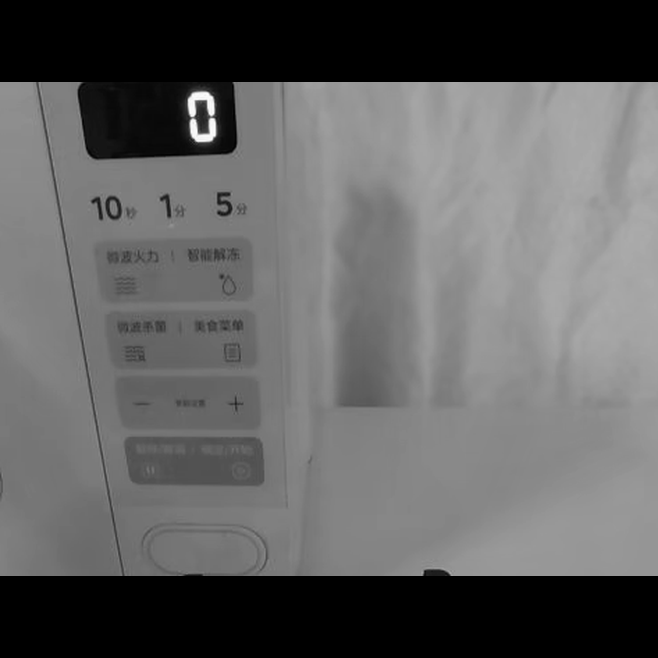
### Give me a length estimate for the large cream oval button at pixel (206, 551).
around 0.056 metres

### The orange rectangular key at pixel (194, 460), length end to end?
around 0.058 metres

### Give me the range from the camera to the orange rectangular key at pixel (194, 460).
around 0.231 metres

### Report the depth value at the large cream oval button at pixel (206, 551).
around 0.249 metres

